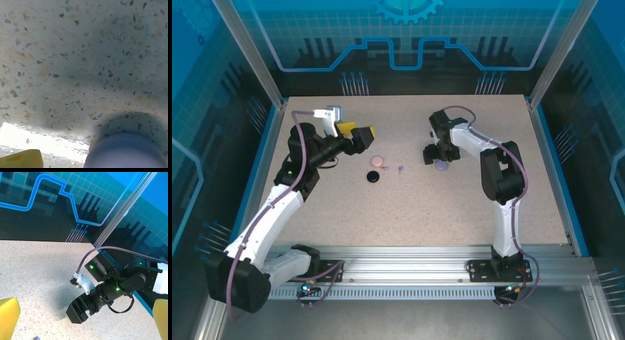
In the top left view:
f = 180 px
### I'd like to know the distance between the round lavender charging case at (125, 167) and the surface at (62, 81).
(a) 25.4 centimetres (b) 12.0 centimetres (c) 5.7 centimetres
(c) 5.7 centimetres

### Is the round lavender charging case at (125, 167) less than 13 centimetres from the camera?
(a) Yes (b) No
(a) Yes

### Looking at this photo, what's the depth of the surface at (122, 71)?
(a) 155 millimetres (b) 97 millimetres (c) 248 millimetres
(b) 97 millimetres

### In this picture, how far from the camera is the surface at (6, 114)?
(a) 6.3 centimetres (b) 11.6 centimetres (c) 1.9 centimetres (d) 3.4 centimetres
(b) 11.6 centimetres

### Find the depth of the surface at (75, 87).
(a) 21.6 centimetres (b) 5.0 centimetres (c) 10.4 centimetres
(c) 10.4 centimetres

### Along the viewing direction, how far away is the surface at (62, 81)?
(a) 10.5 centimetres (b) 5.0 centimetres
(a) 10.5 centimetres

